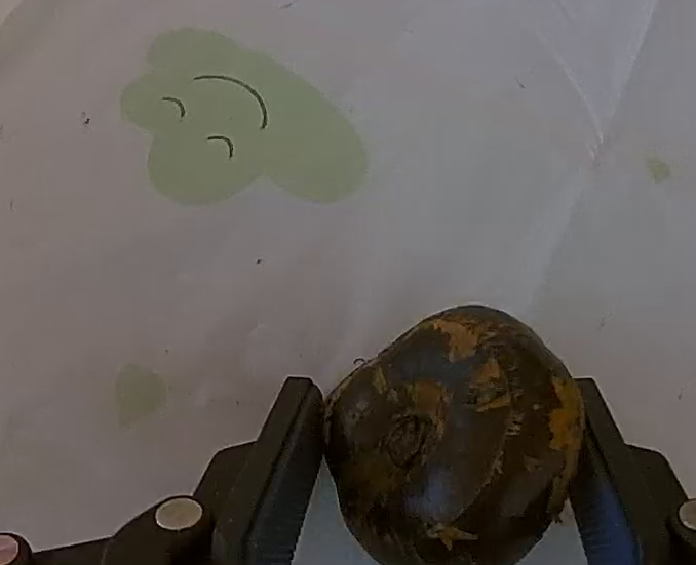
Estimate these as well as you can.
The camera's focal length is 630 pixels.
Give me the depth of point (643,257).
It's roughly 13.4 cm from the lens.
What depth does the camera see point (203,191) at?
That's 14.2 cm.
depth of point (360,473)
Roughly 10.1 cm from the viewpoint.
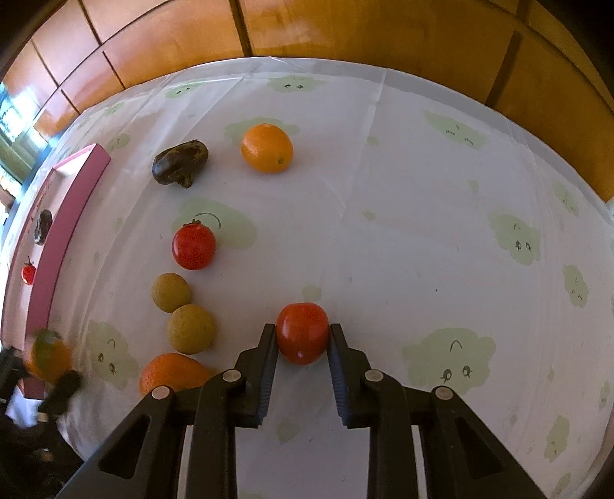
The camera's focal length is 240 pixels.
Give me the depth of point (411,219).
It's roughly 14.0 cm from the lens.
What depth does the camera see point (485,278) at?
That's 12.3 cm.
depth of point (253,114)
Roughly 18.6 cm from the viewpoint.
